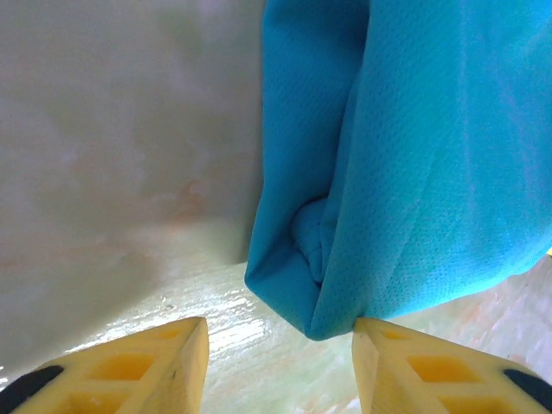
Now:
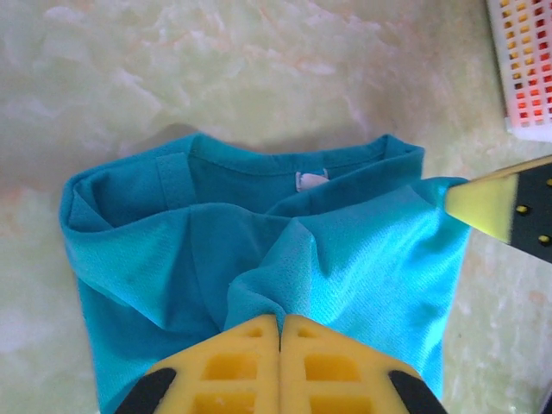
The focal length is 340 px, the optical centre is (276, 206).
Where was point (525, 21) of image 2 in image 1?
out of view
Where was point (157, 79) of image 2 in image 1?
out of view
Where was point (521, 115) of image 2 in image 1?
out of view
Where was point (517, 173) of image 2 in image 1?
out of view
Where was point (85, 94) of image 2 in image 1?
out of view
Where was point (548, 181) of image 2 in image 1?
out of view
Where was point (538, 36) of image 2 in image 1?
out of view
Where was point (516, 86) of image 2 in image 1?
out of view
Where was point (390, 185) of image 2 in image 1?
out of view
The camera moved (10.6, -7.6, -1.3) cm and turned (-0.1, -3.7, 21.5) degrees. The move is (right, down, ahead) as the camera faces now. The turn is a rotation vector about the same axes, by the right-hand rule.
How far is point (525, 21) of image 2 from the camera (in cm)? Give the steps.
Match in image 1: out of view, so can't triangulate
Depth ≈ 32.9 cm
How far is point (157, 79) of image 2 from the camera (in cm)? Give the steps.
Match in image 1: out of view, so can't triangulate
Depth ≈ 16.8 cm
